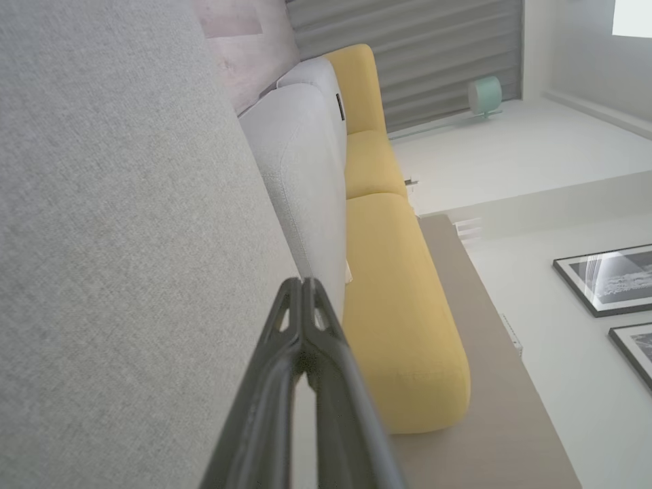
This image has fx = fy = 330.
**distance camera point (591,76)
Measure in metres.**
~2.855 metres.

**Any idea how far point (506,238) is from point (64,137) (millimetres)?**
~2368 millimetres.

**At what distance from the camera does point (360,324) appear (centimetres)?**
~102.5 centimetres.

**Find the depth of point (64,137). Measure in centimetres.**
~14.6 centimetres.

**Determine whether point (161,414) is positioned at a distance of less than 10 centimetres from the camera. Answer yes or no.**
No.

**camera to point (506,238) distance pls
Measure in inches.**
~84.9 inches.

